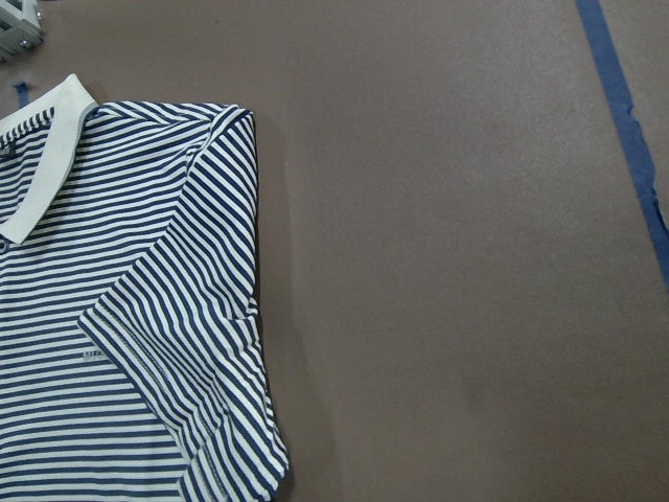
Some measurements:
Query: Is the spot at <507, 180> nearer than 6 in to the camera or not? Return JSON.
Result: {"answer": false}
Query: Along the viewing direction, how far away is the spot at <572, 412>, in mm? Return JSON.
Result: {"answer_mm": 208}
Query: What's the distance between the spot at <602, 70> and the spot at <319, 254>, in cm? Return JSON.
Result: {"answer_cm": 16.9}
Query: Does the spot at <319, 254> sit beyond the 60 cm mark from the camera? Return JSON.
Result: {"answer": false}
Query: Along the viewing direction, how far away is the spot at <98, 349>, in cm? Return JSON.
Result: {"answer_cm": 30.7}
